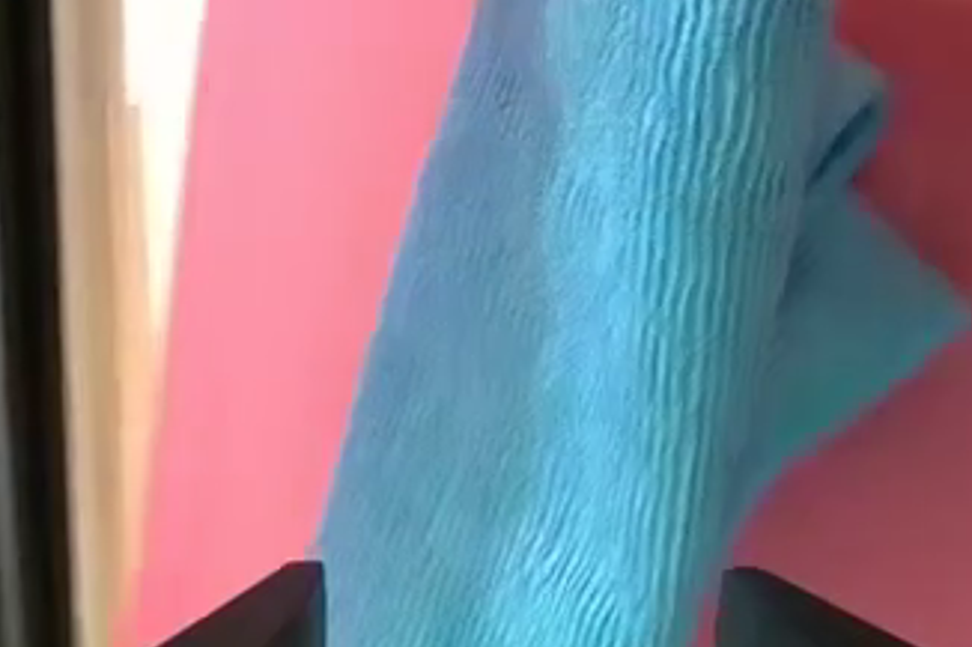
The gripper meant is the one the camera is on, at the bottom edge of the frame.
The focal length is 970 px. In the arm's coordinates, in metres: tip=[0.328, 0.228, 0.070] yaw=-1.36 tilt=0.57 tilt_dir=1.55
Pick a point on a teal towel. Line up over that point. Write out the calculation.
Teal towel: pixel (657, 308)
Where the gripper would land: (637, 546)
Offset right in the picture ≈ 0.001 m
Offset up in the picture ≈ 0.034 m
Picture right, in the arm's axes = (cos(yaw), sin(yaw)) = (cos(-1.36), sin(-1.36)) = (0.209, -0.978)
Picture up, in the arm's axes = (-sin(yaw), cos(yaw)) = (0.978, 0.209)
Move = offset right × picture right + offset up × picture up = 0.001 × (0.209, -0.978) + 0.034 × (0.978, 0.209) = (0.033, 0.006) m
New position = tip + move = (0.328, 0.228) + (0.033, 0.006) = (0.361, 0.234) m
Distance to move = √(0.033² + 0.006²) = 0.034 m
Lined up already (within 0.02 m)? 0.034 ≥ 0.02, so no
